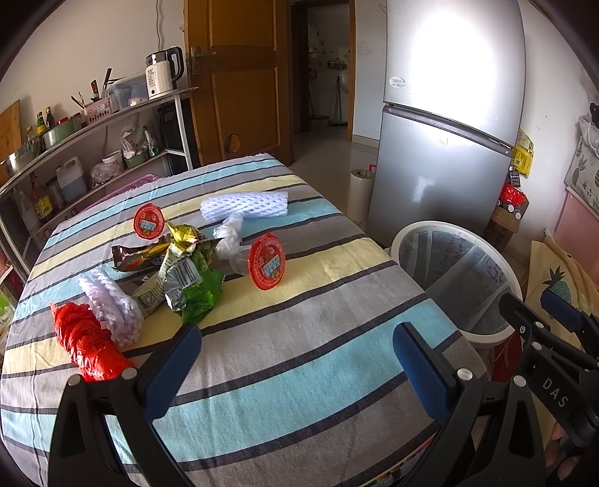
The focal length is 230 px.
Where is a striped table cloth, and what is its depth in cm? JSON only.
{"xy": [296, 391], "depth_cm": 13.7}
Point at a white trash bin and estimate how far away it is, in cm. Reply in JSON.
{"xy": [458, 269], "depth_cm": 36.0}
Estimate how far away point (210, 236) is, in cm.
26.6
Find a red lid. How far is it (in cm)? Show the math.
Location: (267, 254)
Edge pixels: (266, 233), (266, 289)
Apparent size = 289 - 233 = 56 px
Real size: about 4.7 cm
Distance from the camera = focal length * real size / apparent size = 230 * 4.7 / 56 = 19.3 cm
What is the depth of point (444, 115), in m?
0.50
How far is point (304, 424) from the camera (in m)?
0.12
